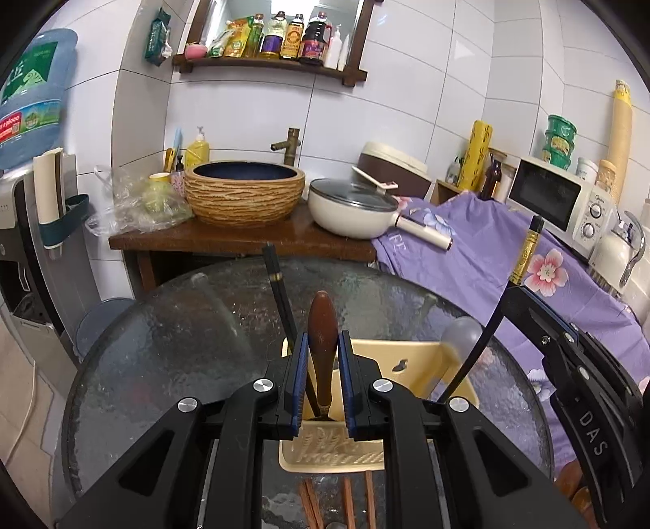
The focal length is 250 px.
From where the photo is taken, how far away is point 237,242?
0.60 metres

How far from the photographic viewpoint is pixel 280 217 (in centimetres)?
70.5

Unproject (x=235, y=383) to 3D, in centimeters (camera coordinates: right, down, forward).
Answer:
(-11.7, 14.3, 28.8)

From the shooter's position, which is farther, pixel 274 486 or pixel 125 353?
pixel 125 353

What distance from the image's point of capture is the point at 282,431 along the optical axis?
66mm

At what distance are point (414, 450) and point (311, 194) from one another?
2.342 ft

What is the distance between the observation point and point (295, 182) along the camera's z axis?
2.174 ft

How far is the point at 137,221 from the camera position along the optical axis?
1.822 feet

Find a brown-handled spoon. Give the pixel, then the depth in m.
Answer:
(323, 346), 0.115 m

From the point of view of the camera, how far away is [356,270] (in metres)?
0.60

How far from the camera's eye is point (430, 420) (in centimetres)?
6.5

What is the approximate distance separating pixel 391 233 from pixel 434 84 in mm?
823

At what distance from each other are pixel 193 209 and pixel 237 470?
2.396 ft

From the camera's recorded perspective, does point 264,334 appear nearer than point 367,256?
Yes

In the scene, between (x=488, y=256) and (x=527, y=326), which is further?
(x=488, y=256)

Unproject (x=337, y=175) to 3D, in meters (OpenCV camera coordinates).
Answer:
(0.056, -0.426, 1.026)

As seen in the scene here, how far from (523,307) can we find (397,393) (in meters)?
0.09

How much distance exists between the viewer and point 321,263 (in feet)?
1.94
